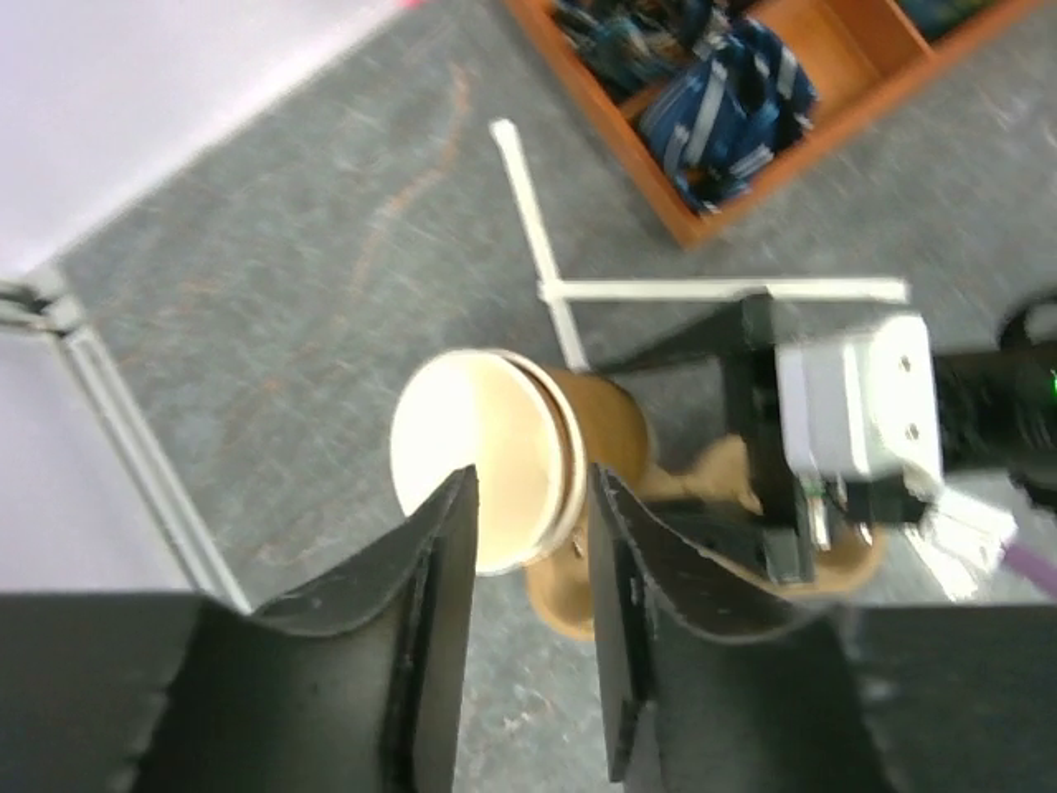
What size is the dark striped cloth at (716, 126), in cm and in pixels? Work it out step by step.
True size ≈ 9.5 cm
Endpoints: (666, 174), (794, 54)
Apparent size = sqrt((794 - 666)^2 + (174 - 54)^2) = 175 px
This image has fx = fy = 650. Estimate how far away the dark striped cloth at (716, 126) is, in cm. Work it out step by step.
Depth = focal length * true size / apparent size = 650 * 9.5 / 175 = 35.3 cm
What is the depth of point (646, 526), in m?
0.105
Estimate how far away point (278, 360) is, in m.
0.477
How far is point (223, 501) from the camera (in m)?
0.481
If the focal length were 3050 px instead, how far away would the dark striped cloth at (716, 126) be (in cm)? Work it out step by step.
Depth = focal length * true size / apparent size = 3050 * 9.5 / 175 = 165.6 cm
